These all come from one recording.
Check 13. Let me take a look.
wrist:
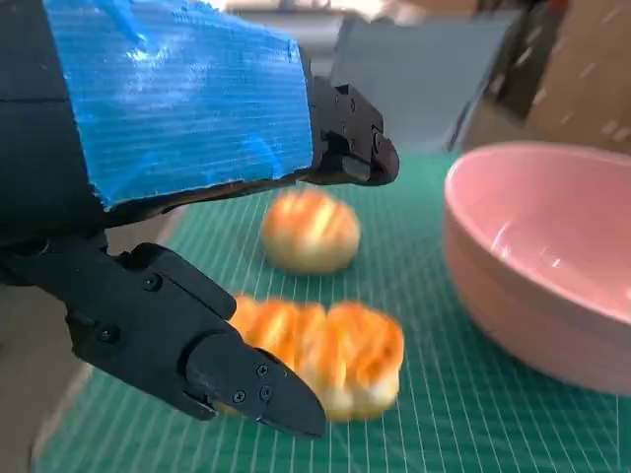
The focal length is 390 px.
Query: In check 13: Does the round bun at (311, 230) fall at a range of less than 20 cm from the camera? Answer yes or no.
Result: no
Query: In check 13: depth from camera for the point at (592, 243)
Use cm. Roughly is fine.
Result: about 30 cm
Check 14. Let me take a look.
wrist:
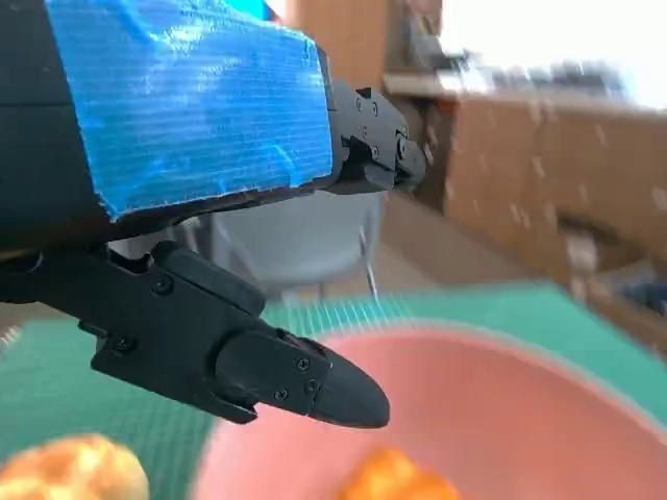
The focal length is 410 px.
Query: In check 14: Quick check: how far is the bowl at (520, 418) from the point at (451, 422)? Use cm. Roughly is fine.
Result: about 4 cm
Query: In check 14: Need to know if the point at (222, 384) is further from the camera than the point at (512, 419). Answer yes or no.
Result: no
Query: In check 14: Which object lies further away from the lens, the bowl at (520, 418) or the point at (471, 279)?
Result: the point at (471, 279)
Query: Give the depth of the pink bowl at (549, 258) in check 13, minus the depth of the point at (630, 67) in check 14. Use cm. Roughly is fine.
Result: -152 cm
